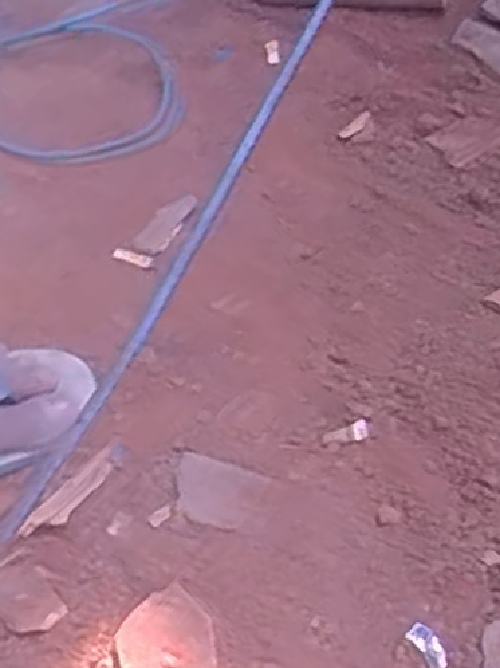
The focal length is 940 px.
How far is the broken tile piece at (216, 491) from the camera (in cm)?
58.8
